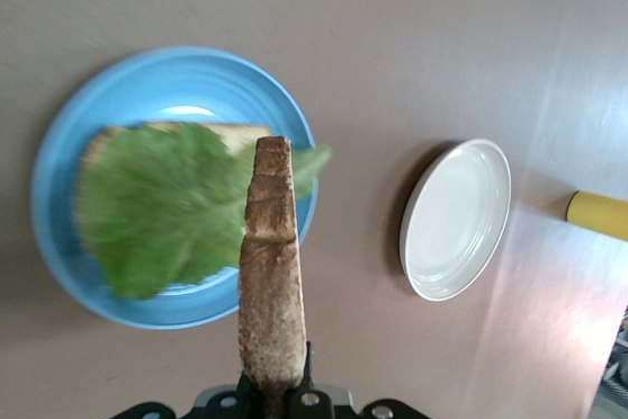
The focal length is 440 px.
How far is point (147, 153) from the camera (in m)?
0.270
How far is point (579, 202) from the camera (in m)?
0.748
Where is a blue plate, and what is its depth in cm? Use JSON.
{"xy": [171, 85], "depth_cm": 28.8}
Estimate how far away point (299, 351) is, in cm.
12.5
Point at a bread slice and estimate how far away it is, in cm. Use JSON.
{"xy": [274, 349], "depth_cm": 12.3}
